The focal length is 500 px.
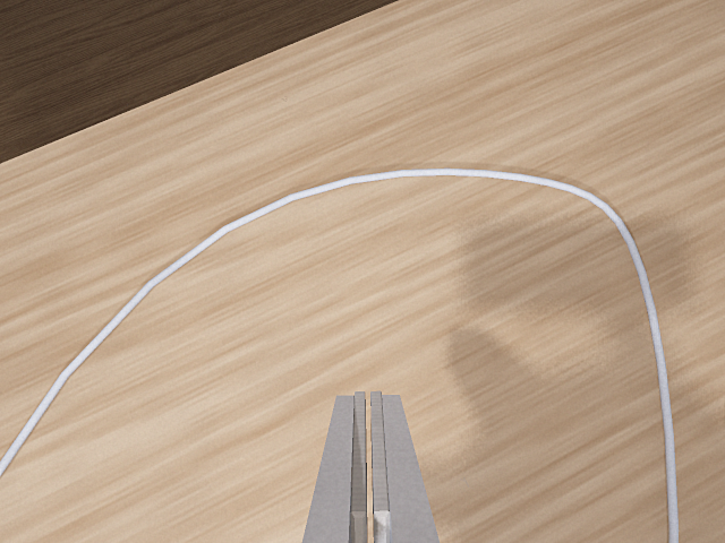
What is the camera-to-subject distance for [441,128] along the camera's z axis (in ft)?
0.894

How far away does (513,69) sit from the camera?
0.283 m

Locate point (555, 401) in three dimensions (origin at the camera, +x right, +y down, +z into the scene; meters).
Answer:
(0.089, 0.060, 0.231)

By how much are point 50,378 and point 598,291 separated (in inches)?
10.51

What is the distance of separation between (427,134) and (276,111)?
8.4 centimetres

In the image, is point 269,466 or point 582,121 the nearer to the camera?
point 269,466

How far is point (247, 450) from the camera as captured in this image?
0.741 feet

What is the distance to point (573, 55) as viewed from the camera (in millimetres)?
285

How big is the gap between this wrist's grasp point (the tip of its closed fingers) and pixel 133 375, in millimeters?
179

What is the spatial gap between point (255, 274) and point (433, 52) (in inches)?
6.40

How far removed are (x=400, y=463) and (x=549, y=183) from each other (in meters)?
0.221

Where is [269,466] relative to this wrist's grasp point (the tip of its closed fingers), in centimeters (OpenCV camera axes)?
(-4.3, 5.9, 12.8)

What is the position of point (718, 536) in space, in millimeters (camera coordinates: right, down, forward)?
(153, 114, 215)

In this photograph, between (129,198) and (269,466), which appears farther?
(129,198)

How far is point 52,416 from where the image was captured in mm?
231

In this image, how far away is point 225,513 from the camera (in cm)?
21.9

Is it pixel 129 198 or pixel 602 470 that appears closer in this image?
pixel 602 470

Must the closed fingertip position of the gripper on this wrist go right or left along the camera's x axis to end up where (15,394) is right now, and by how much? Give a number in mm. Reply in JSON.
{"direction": "left", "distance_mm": 164}

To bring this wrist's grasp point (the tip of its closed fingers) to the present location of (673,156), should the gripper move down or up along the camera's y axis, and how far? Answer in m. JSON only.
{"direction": "up", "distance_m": 0.090}

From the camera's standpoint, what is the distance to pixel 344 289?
24.7 centimetres

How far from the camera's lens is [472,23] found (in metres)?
0.292

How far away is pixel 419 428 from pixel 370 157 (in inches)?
5.52

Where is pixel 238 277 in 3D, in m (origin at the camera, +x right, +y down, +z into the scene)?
(-0.062, 0.003, 0.249)

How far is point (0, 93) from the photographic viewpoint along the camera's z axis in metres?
1.219

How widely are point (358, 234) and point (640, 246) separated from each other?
0.143 metres
